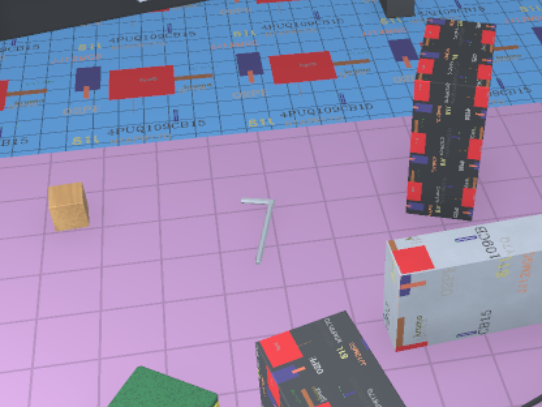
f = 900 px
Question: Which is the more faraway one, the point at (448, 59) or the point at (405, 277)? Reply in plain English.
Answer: The point at (448, 59), it's more distant.

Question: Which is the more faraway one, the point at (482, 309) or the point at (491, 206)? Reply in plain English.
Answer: The point at (491, 206), it's more distant.

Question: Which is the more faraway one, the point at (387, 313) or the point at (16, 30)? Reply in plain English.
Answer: The point at (16, 30), it's more distant.

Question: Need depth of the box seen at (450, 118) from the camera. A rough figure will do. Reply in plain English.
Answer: About 78 cm from the camera.

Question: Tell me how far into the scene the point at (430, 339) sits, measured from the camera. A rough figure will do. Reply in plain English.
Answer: Maybe 74 cm.

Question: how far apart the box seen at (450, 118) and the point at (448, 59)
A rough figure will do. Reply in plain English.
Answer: 5 cm

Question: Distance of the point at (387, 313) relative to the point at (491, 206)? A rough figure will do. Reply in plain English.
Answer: About 19 cm apart.

